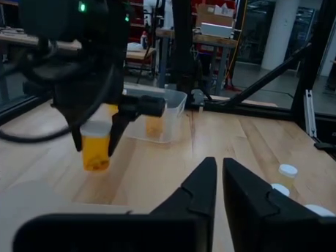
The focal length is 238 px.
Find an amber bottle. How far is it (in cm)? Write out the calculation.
Location: (96, 145)
Edges: (93, 171), (96, 120)
Span in the image = √((96 − 93)² + (171 − 120)²) = 51 px
Actual span ≈ 7.8 cm
Depth = focal length × actual span / span in the image = 238 × 7.8 / 51 = 36.4 cm
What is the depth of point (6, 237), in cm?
25.7
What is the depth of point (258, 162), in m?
0.504
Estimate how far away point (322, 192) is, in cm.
43.2
